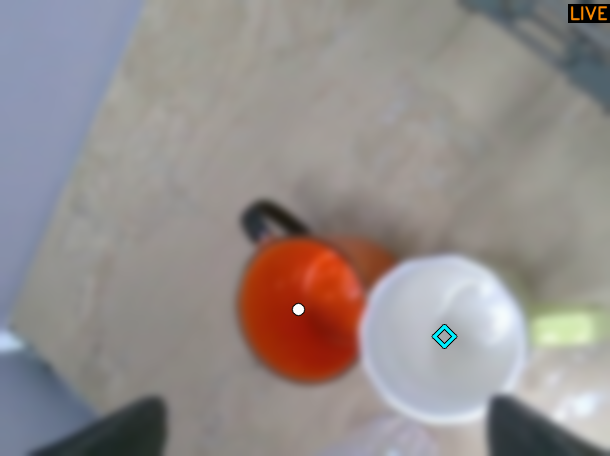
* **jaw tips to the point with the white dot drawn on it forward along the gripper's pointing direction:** 178 mm.
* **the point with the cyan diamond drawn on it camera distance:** 317 mm.
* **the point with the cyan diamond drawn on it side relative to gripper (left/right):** Right.
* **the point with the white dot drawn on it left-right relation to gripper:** Left.
